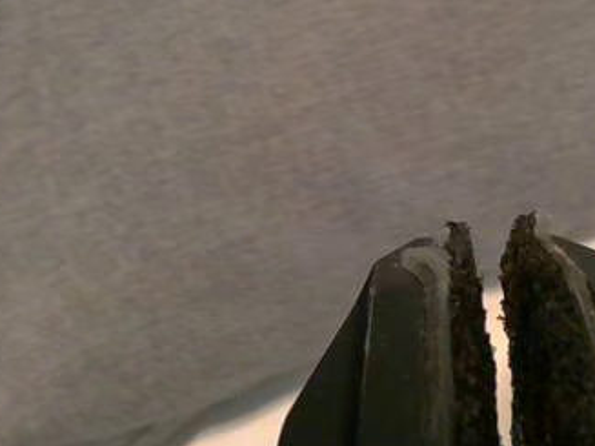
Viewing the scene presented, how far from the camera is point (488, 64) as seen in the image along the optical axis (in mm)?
228

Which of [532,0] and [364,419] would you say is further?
[532,0]

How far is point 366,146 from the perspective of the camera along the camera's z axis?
0.23 metres

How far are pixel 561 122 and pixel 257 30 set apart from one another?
0.10 m

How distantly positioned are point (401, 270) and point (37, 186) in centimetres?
16.8

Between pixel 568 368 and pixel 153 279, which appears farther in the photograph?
pixel 153 279

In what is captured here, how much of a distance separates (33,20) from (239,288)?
10.4 centimetres

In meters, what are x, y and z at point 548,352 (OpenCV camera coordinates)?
(0.027, 0.014, 0.078)

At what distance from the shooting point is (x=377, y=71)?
22.6 centimetres

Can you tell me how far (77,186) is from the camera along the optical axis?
225 millimetres

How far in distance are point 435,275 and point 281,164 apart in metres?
0.14

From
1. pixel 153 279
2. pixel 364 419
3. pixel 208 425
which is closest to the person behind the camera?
pixel 364 419

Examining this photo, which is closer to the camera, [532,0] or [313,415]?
[313,415]

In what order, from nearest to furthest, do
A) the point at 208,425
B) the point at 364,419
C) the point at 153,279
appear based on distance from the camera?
the point at 364,419, the point at 153,279, the point at 208,425

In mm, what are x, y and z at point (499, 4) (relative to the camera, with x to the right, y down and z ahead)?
(64, -70, 228)

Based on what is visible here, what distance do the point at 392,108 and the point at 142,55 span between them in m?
0.08

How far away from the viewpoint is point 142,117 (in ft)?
0.74

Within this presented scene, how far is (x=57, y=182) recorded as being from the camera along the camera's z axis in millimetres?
226

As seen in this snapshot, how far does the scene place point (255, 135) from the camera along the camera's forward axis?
0.732ft

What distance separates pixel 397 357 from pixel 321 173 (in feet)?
0.51

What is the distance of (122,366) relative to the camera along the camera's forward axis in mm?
225

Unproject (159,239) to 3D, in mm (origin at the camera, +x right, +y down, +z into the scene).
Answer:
(-39, 5, 221)

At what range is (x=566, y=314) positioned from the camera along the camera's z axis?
0.251ft
